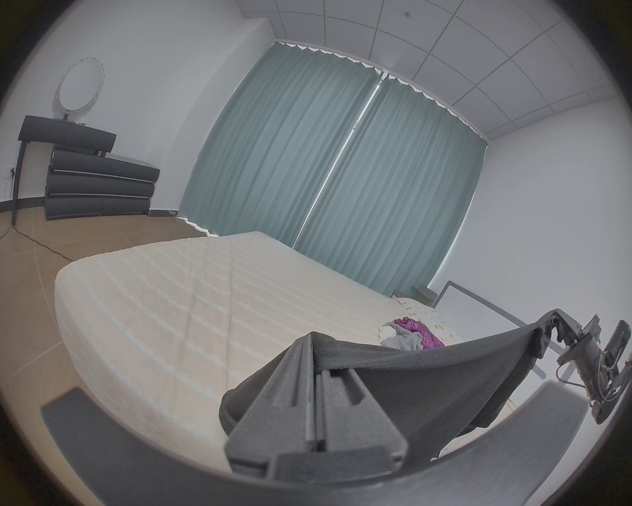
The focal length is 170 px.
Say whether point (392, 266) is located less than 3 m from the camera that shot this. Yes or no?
yes

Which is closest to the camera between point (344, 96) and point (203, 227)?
point (344, 96)

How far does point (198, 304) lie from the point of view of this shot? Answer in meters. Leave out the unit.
0.40

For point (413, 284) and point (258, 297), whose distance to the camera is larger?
point (413, 284)

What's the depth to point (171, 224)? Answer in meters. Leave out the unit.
1.61

